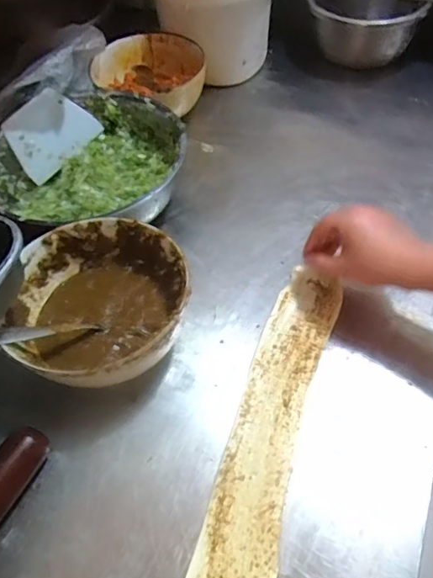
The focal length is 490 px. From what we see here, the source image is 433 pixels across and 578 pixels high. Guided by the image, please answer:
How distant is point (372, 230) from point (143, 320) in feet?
0.780

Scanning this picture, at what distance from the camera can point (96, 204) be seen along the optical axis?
594 millimetres

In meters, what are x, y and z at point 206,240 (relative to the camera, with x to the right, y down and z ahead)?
(-0.011, -0.058, 0.607)

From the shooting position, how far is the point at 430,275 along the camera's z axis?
426mm

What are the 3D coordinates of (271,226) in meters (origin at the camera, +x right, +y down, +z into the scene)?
(0.069, -0.075, 0.609)

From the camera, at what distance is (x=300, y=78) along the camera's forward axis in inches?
31.55

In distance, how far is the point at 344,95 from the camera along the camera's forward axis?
2.530ft

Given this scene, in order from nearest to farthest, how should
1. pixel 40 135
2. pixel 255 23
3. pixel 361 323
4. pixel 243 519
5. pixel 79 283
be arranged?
pixel 243 519, pixel 79 283, pixel 361 323, pixel 40 135, pixel 255 23

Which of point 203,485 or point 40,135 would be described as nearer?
point 203,485

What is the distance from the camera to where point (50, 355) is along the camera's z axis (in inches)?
18.86

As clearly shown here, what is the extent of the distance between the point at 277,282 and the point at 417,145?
317 millimetres

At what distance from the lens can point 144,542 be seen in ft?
1.297

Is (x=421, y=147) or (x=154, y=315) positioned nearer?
(x=154, y=315)

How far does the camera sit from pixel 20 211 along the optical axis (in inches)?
24.96

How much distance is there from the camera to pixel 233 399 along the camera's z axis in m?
0.471

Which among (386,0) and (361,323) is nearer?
(361,323)

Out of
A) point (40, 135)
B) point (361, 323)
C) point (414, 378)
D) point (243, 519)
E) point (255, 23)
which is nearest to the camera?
point (243, 519)

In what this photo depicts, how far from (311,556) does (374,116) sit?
0.609m

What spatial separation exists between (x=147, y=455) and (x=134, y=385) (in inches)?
2.91

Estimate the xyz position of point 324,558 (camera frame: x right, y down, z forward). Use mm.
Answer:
(87, 217, 374)

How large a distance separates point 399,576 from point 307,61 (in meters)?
0.763

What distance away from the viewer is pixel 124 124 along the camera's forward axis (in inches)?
27.15

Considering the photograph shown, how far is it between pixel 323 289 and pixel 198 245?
0.529 ft
